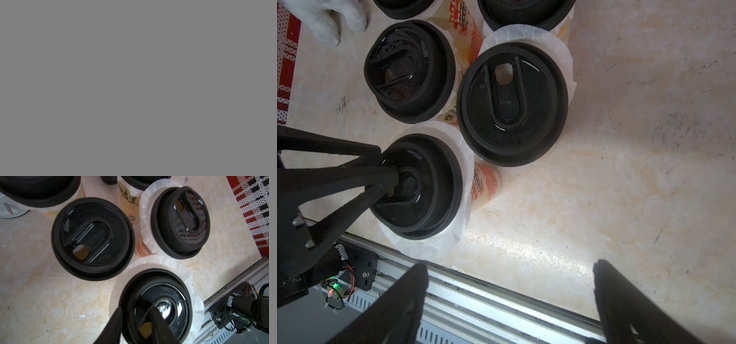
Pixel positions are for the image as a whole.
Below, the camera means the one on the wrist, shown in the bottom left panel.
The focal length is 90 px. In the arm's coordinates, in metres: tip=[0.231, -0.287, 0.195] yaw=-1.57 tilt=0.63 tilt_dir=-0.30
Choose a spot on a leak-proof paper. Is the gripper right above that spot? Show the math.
Leak-proof paper: at (160, 263)
Where the gripper would land: (136, 312)
Error right in the picture ≈ 0.034 m
Error up in the picture ≈ 0.048 m
Picture right, in the arm's axes = (cos(yaw), sin(yaw)) = (cos(-1.57), sin(-1.57)) = (0.001, -1.000)
Picture up, in the arm's axes = (-sin(yaw), cos(yaw)) = (1.000, 0.001)
Move = error right * picture right + error up * picture up = 0.034 * (0.001, -1.000) + 0.048 * (1.000, 0.001) = (0.048, -0.034) m
Goal = tip + move = (0.231, -0.287) + (0.048, -0.034) = (0.279, -0.321) m
Distance to move = sqrt(0.048^2 + (-0.034)^2) = 0.059 m
Lined up (within 0.02 m)? 0.059 >= 0.02, so no
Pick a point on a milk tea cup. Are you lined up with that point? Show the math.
Milk tea cup: at (128, 205)
Where the gripper would land: (136, 312)
Error right in the picture ≈ 0.000 m
Error up in the picture ≈ 0.154 m
Picture right, in the arm's axes = (cos(yaw), sin(yaw)) = (cos(-1.57), sin(-1.57)) = (0.001, -1.000)
Picture up, in the arm's axes = (-sin(yaw), cos(yaw)) = (1.000, 0.001)
Move = error right * picture right + error up * picture up = 0.000 * (0.001, -1.000) + 0.154 * (1.000, 0.001) = (0.154, 0.000) m
Goal = tip + move = (0.231, -0.287) + (0.154, 0.000) = (0.385, -0.287) m
Distance to move = sqrt(0.154^2 + 0.000^2) = 0.154 m
Lined up (within 0.02 m)? 0.154 >= 0.02, so no
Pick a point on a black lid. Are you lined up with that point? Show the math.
Black lid: at (160, 286)
Where the gripper would land: (136, 312)
Error right in the picture ≈ 0.024 m
Error up in the picture ≈ 0.024 m
Picture right, in the arm's axes = (cos(yaw), sin(yaw)) = (cos(-1.57), sin(-1.57)) = (0.001, -1.000)
Picture up, in the arm's axes = (-sin(yaw), cos(yaw)) = (1.000, 0.001)
Move = error right * picture right + error up * picture up = 0.024 * (0.001, -1.000) + 0.024 * (1.000, 0.001) = (0.024, -0.024) m
Goal = tip + move = (0.231, -0.287) + (0.024, -0.024) = (0.255, -0.311) m
Distance to move = sqrt(0.024^2 + (-0.024)^2) = 0.034 m
Lined up (within 0.02 m)? 0.034 >= 0.02, so no
